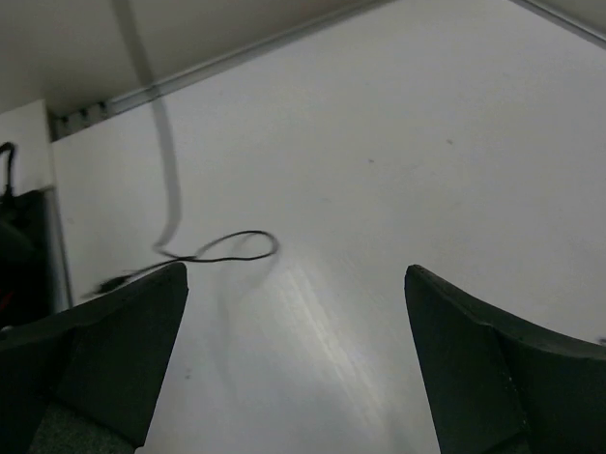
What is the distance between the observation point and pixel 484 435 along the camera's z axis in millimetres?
81

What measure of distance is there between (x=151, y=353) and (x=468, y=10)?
2.137 ft

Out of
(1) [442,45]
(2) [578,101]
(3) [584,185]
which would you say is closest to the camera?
(3) [584,185]

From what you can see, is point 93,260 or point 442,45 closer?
point 93,260

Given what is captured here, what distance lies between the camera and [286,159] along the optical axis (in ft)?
1.447

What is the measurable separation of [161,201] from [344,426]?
11.84 inches

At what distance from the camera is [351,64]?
1.721ft

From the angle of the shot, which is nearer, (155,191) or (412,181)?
(412,181)

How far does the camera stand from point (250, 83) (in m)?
0.530

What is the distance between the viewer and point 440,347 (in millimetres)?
109

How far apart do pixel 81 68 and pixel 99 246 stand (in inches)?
12.21

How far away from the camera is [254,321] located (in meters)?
0.339

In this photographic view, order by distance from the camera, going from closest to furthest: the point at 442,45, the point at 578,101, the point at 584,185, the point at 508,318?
the point at 508,318 < the point at 584,185 < the point at 578,101 < the point at 442,45

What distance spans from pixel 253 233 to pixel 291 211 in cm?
4.6

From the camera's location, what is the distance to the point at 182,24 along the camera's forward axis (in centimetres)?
56.8

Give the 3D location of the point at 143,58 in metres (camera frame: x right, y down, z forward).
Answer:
(-0.244, -0.258, 0.578)

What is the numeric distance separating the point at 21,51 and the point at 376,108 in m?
0.480

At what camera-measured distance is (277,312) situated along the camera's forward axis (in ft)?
1.117

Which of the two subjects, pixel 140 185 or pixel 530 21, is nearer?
pixel 140 185

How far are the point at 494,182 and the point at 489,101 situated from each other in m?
0.127

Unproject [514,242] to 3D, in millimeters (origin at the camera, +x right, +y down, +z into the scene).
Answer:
(196, 15, 346)

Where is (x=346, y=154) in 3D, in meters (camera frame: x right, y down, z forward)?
(0.050, -0.084, 0.434)

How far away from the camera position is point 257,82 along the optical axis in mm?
529
